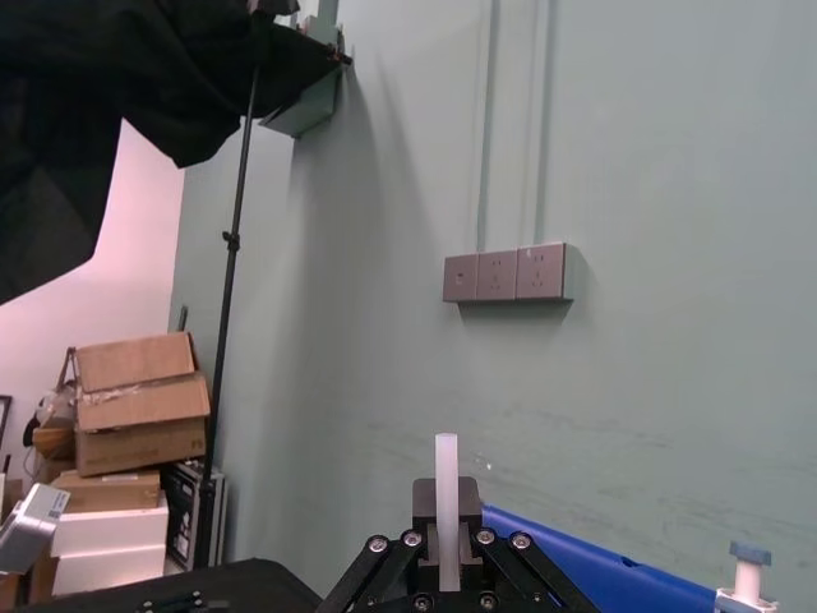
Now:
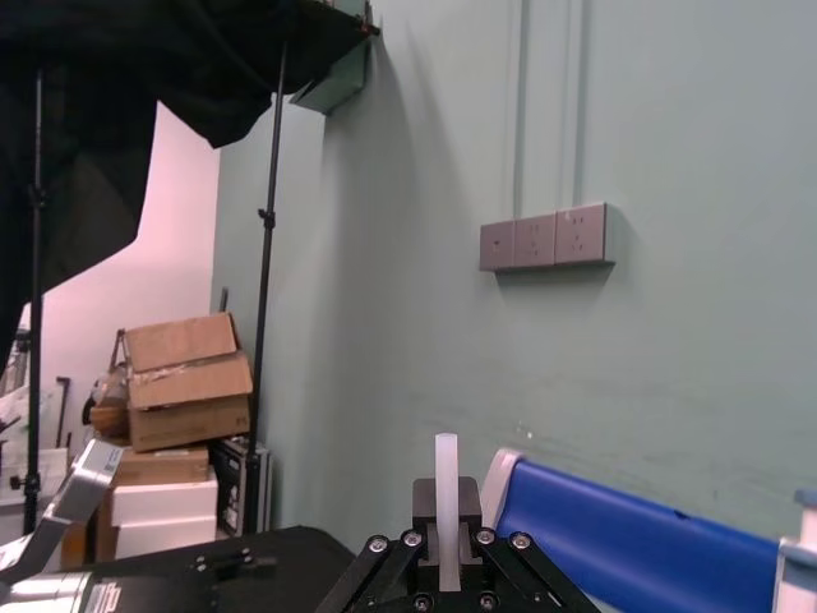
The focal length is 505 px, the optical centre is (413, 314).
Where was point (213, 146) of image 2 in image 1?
[178, 165]
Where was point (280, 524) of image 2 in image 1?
[233, 556]
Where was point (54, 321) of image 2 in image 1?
out of view
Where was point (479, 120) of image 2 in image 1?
[446, 154]
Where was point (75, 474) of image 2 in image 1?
[17, 521]
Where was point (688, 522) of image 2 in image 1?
[635, 570]
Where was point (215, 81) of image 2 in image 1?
[183, 101]
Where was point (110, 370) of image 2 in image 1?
[57, 390]
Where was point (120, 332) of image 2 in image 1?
[70, 350]
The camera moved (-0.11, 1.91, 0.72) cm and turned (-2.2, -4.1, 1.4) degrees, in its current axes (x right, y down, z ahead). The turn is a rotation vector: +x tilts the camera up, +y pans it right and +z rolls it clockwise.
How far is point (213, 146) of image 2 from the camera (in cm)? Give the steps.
In image 1: (178, 165)
Lens distortion: small
Without the rotation = (178, 165) rotated by (2.2, 4.1, -1.4) degrees = (214, 154)
Shift in y = 154 − 146 = 8 px, too small to triangulate
Depth ≈ 124.1 cm
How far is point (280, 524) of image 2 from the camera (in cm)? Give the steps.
In image 1: (233, 556)
Lens distortion: small
Without the rotation = (233, 556) rotated by (2.2, 4.1, -1.4) degrees = (281, 531)
Shift in y = 531 − 524 = 7 px, too small to triangulate
Depth ≈ 172.0 cm
